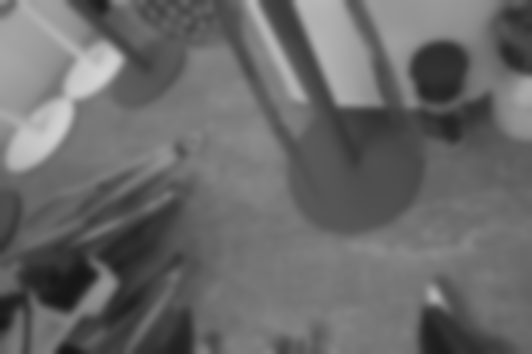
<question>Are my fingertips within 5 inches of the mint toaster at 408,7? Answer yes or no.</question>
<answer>No</answer>
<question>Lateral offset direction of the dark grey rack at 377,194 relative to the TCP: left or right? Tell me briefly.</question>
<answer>Right, no doubt.</answer>
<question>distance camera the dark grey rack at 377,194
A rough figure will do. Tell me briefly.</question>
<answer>I'd say 13 inches.</answer>
